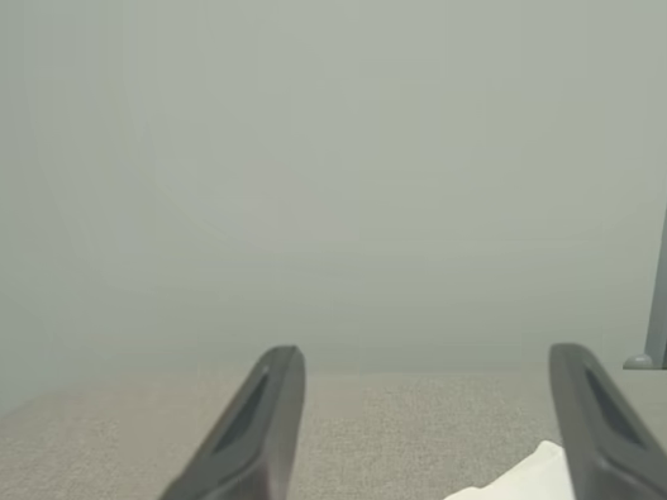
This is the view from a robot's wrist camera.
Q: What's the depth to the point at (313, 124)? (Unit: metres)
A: 0.731 m.
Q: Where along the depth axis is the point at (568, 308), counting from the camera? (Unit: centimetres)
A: 74.7 cm.
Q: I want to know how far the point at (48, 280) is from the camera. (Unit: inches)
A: 32.5 in.
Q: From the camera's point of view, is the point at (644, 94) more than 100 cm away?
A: Nope.
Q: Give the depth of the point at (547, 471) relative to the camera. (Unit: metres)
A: 0.330 m.
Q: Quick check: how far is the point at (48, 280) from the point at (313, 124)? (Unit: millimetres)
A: 383 mm.
